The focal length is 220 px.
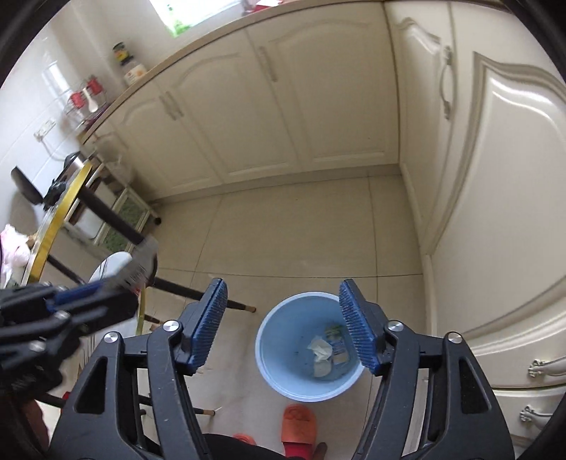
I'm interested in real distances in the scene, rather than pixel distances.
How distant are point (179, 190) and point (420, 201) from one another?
1.230 metres

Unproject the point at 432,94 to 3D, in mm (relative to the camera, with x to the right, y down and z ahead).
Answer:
(319, -279, 307)

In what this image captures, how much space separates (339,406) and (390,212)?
0.730 metres

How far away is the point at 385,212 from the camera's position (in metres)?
0.798

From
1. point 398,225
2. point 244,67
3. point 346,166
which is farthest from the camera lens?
point 346,166

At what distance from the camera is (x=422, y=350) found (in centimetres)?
5.8

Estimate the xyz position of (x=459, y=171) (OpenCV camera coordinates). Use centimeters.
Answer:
(32.1, -10.1, 28.2)

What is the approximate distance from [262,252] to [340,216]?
35.4 centimetres

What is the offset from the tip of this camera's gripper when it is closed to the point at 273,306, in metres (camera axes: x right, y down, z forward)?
(-0.025, 0.245, 0.620)

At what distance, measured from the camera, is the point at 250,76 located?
609 millimetres

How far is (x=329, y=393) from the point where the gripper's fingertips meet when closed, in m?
0.376

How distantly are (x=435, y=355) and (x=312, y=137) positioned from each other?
0.843 m

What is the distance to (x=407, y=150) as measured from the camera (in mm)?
652

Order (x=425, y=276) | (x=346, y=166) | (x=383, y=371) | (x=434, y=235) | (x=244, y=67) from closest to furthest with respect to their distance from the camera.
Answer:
(x=383, y=371), (x=434, y=235), (x=425, y=276), (x=244, y=67), (x=346, y=166)

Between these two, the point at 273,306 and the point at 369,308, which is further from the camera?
the point at 273,306

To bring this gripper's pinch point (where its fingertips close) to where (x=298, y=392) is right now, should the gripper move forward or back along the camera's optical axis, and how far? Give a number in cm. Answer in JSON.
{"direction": "forward", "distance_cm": 22.0}

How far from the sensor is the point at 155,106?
72.0 cm

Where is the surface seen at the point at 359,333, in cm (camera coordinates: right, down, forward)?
(3.3, 4.3, 7.8)

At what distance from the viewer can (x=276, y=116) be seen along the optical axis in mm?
738

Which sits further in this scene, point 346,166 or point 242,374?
point 346,166

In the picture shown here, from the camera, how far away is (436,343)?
6.0cm

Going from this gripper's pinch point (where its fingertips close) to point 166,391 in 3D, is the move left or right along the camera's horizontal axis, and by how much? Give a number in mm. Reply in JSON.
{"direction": "left", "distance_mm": 33}

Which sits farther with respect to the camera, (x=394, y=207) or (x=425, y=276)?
(x=394, y=207)

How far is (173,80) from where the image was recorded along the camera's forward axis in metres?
0.619

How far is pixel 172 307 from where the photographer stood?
87.7 cm

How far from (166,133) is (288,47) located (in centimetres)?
66.5

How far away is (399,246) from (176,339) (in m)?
0.793
